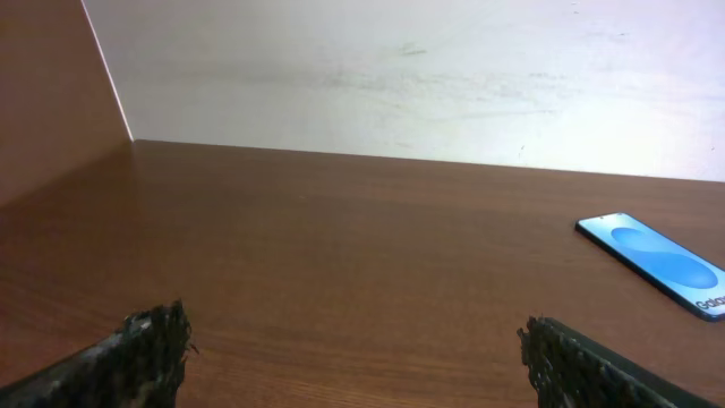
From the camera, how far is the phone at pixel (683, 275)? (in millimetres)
357

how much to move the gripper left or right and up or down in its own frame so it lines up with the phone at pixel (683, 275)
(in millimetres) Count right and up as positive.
315, -148

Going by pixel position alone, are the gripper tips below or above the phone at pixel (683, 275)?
below

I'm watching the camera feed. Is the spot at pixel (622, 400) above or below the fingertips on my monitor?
below

